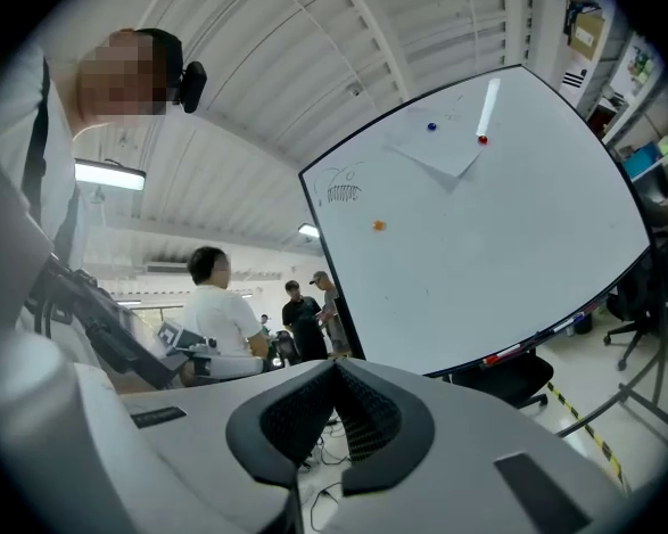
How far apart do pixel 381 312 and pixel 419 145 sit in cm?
62.1

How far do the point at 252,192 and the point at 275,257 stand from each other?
229.1 cm

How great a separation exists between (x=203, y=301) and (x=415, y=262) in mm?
958

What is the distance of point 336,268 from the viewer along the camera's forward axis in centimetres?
64.5

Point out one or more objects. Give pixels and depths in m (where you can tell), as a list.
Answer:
- red magnet (483, 140)
- orange magnet (377, 223): 0.580 m
- blue magnet (433, 125): 0.482 m

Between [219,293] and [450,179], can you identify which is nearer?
[450,179]

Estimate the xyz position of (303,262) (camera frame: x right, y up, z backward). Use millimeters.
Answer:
(-874, 130, -4833)

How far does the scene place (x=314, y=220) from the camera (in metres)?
0.709

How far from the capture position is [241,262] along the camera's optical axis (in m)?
3.897

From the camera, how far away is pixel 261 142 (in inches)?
59.81

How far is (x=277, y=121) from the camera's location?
1.408 m

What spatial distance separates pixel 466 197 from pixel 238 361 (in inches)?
27.28

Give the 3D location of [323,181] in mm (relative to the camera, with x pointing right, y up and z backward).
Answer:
(-45, 369, -698)

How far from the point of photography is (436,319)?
1.558 ft

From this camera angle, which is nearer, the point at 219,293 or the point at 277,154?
the point at 219,293

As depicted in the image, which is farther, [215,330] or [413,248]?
[215,330]

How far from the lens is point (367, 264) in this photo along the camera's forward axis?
0.589 m

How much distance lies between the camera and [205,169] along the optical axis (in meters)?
1.546
